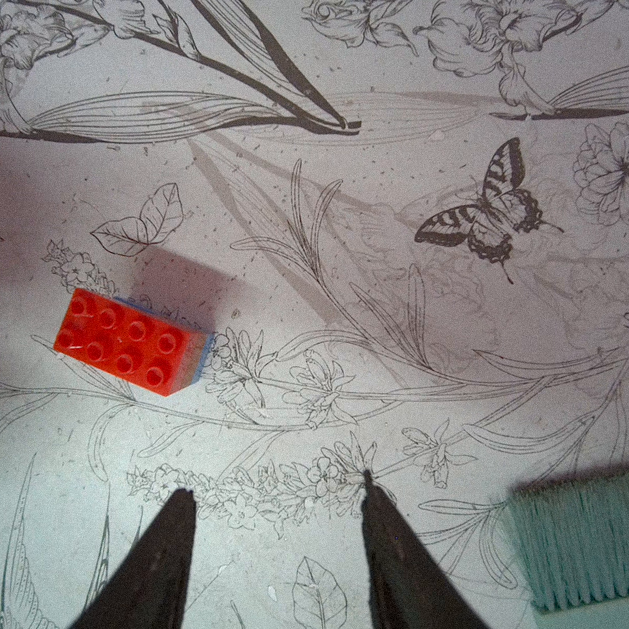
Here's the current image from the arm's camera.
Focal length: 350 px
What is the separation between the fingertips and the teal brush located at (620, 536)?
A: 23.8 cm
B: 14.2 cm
A
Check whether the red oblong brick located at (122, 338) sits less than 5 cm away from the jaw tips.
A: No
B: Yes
A
